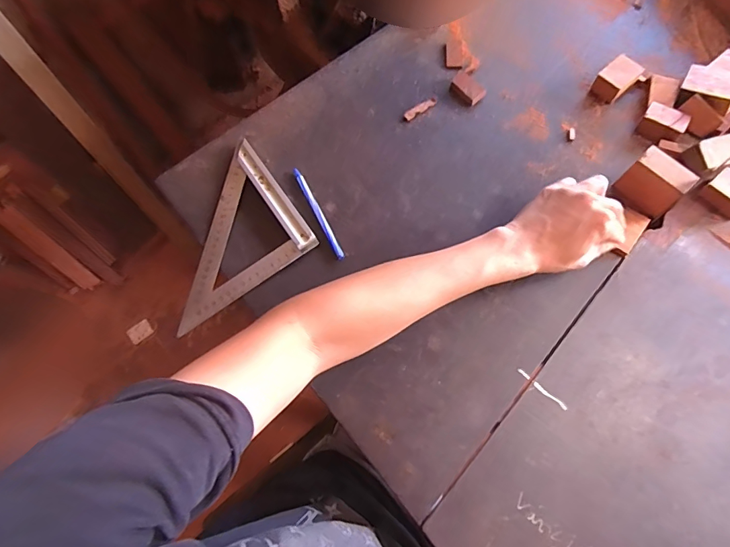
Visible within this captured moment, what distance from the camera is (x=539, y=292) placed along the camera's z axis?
47.5cm

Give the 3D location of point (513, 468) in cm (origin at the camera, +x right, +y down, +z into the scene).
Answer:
(14.4, 18.9, 41.6)

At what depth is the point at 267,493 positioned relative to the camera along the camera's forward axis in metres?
0.51

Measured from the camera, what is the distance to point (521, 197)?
51.9 cm

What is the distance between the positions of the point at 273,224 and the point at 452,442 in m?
0.31

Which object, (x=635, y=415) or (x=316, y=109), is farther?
(x=316, y=109)

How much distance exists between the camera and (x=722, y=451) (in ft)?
1.35

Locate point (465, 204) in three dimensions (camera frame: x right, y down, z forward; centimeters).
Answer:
(12.2, -8.3, 51.7)

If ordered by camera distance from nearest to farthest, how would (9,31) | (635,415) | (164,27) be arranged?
(635,415) < (9,31) < (164,27)

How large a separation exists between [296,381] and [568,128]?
46.5 centimetres

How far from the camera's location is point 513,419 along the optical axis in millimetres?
432

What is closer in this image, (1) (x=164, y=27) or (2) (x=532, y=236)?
(2) (x=532, y=236)

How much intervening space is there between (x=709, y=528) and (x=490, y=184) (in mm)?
401

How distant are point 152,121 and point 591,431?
1403 millimetres

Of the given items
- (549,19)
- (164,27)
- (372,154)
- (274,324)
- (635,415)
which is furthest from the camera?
(164,27)

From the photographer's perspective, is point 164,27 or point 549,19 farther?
point 164,27

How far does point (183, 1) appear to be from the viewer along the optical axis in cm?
108.9

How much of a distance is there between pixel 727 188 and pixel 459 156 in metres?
0.31

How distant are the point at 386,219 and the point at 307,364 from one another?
22.7 cm

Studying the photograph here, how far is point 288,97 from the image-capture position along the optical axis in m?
0.59

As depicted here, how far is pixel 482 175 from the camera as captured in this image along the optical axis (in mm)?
532

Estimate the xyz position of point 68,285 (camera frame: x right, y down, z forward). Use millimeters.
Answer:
(-948, 38, 1369)

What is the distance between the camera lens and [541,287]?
47.7 cm
